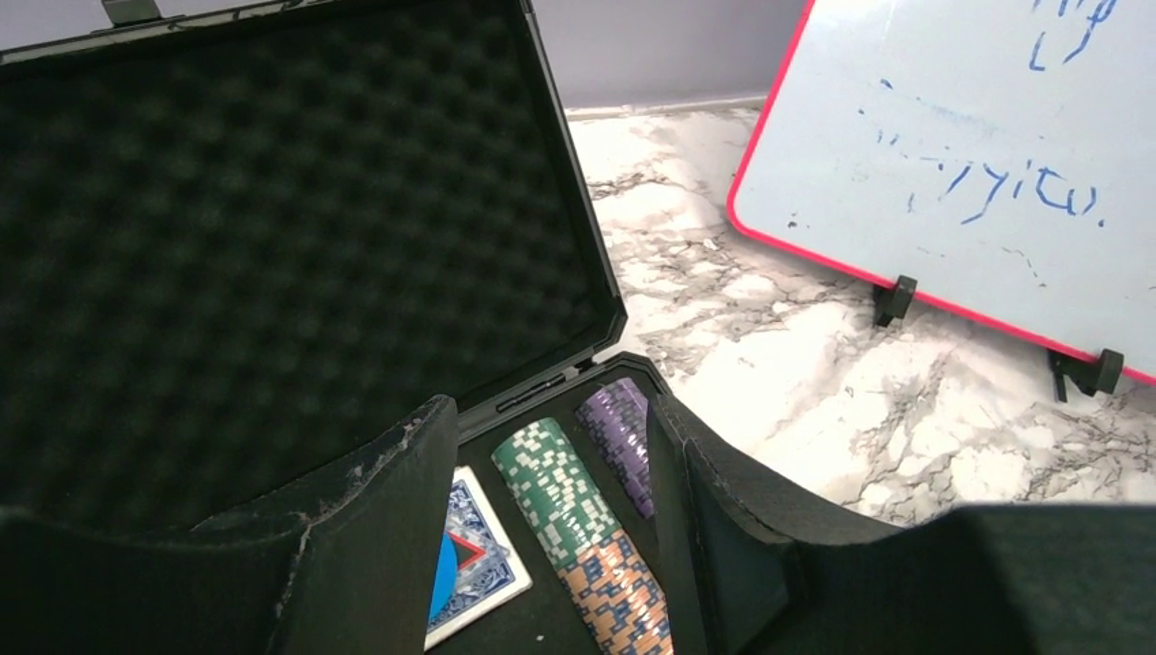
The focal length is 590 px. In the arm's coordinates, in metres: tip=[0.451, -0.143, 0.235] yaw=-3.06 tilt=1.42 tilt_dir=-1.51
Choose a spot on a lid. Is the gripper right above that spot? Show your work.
Lid: at (303, 253)
Going straight down, the gripper lands at: (510, 543)
Error right in the image ≈ -0.111 m
Error up in the image ≈ 0.120 m
Image right, in the arm's axes = (cos(yaw), sin(yaw)) = (cos(-3.06), sin(-3.06)) = (-0.997, -0.082)
Image up, in the arm's axes = (-sin(yaw), cos(yaw)) = (0.082, -0.997)
Move = error right * image right + error up * image up = -0.111 * (-0.997, -0.082) + 0.120 * (0.082, -0.997) = (0.121, -0.111) m
Goal = tip + move = (0.451, -0.143) + (0.121, -0.111) = (0.572, -0.254) m
Distance to move = sqrt(0.121^2 + (-0.111)^2) = 0.164 m
Lined up (within 0.02 m)? 0.164 >= 0.02, so no
